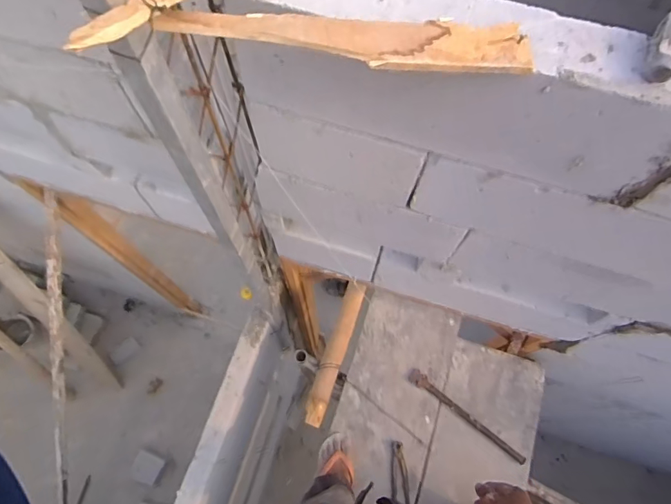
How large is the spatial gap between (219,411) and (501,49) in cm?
145.3

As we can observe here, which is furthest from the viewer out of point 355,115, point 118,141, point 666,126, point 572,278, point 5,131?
point 5,131

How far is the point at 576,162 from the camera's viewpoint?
629 millimetres

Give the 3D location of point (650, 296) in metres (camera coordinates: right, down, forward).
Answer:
(0.652, 0.091, 0.934)

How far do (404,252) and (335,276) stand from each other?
1.206 feet

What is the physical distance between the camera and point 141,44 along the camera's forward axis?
44.8cm

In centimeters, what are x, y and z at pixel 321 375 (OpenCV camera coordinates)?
(-4.7, 42.0, 153.7)

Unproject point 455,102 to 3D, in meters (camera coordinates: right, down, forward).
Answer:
(0.158, -0.196, 0.593)

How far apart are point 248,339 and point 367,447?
56.4 cm

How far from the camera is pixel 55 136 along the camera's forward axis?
3.703 ft

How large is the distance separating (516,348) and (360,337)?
0.553 meters

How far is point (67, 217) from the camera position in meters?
1.939

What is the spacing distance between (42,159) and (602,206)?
144.2 cm

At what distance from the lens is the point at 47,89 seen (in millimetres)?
938

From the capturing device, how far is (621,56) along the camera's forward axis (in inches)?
20.89

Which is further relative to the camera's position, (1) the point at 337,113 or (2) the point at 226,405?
(2) the point at 226,405

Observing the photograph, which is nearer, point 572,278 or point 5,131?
point 572,278

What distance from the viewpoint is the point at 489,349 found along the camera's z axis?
1.559m

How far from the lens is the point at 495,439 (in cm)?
145.8

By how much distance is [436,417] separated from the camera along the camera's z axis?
1462mm

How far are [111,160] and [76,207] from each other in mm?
934

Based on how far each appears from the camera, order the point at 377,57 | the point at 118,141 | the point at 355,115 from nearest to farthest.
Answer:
1. the point at 377,57
2. the point at 355,115
3. the point at 118,141

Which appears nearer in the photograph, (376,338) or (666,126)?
(666,126)
